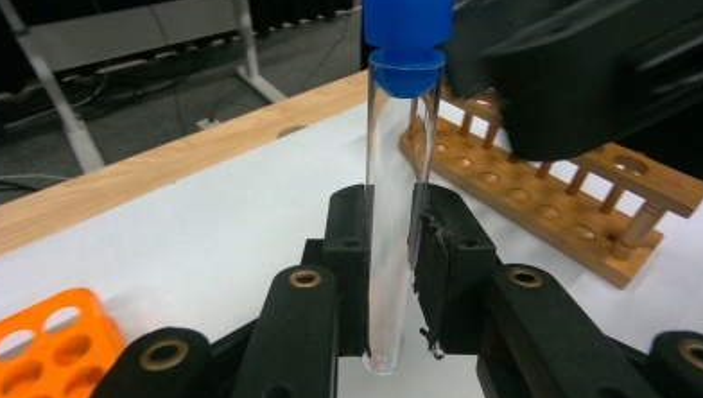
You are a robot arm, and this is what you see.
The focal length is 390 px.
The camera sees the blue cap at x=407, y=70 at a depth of 6.3 centimetres.
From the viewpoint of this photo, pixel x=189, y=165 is 42.2 centimetres away.
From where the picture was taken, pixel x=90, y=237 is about 31.9 centimetres away.
